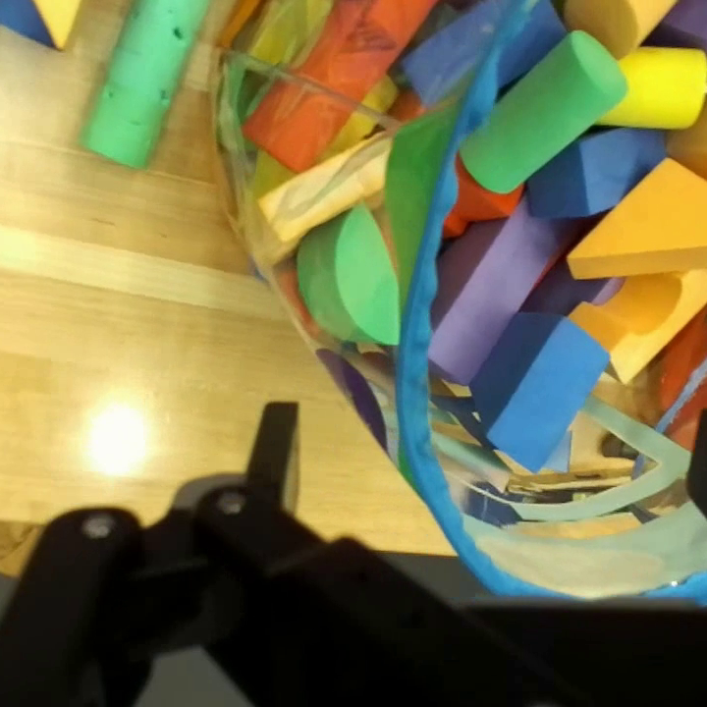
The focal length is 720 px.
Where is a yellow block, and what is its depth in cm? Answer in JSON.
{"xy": [662, 88], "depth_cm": 34.8}
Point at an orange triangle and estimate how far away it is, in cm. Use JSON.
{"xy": [676, 225], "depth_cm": 36.0}
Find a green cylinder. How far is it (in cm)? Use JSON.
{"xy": [542, 114], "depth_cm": 32.1}
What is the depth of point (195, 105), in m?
0.424
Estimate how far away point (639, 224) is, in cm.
36.7
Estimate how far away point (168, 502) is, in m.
0.512
